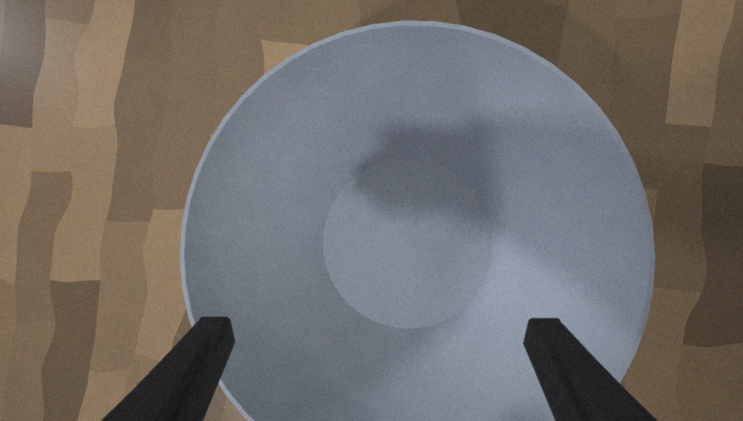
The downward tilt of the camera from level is 84°.
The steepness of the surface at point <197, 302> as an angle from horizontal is 69°.
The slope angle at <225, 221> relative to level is 59°.
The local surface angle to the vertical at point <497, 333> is 40°.
